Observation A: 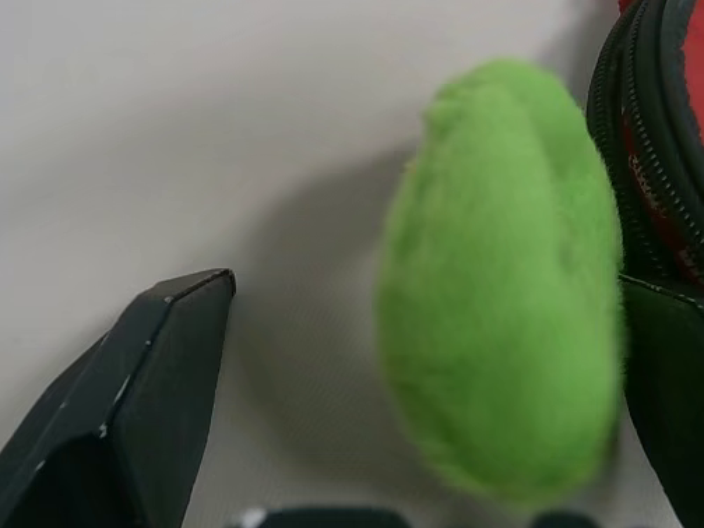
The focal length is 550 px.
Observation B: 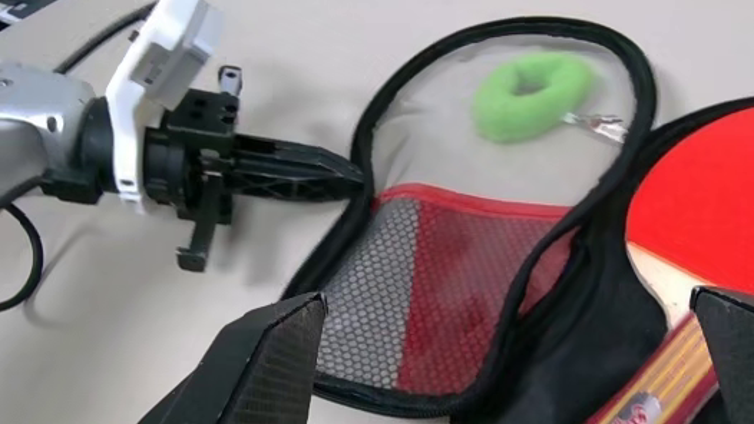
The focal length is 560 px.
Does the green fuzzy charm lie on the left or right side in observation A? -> right
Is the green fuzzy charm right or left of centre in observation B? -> right
